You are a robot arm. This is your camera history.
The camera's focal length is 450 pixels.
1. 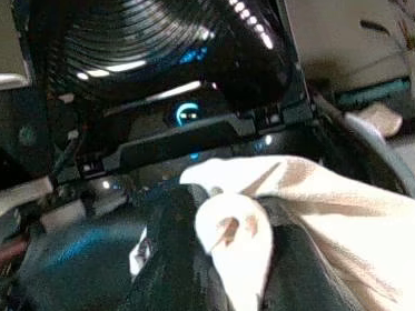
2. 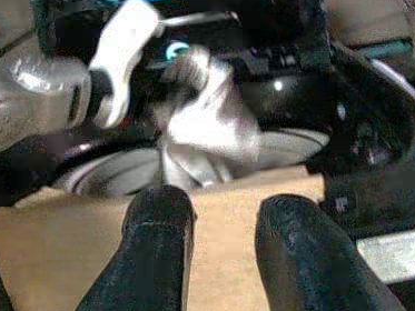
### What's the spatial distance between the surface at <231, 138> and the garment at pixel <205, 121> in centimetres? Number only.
3.5

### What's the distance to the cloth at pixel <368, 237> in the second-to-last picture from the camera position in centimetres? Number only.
9.4

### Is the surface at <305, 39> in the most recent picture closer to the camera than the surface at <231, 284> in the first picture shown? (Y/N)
N

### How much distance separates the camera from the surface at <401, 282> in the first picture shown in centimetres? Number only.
9.2

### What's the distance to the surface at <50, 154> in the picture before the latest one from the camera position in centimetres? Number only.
18.5

